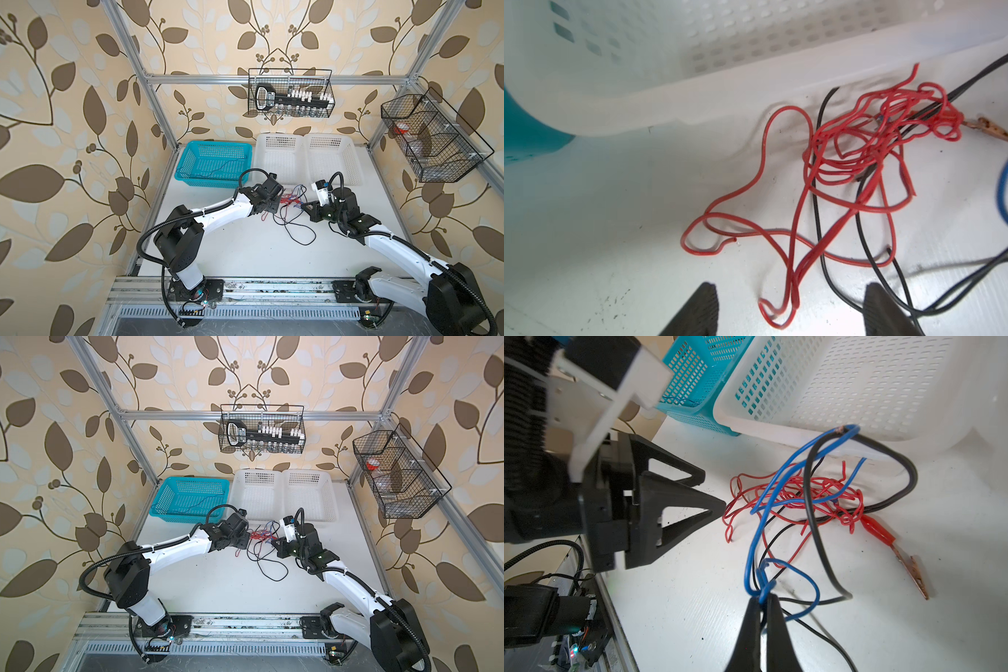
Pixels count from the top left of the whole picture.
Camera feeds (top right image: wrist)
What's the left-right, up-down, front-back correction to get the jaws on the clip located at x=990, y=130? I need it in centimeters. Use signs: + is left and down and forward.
(-16.7, -1.6, 12.7)

